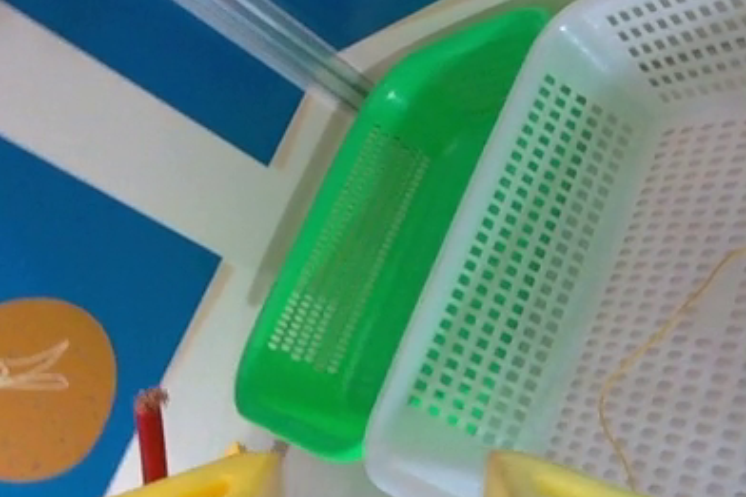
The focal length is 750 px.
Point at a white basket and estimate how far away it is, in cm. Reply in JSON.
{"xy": [615, 187], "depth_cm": 52.6}
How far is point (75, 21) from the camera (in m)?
0.71
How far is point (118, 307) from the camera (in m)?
0.71
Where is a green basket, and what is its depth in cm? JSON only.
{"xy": [335, 311], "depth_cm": 70.8}
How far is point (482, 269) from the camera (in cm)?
48.6
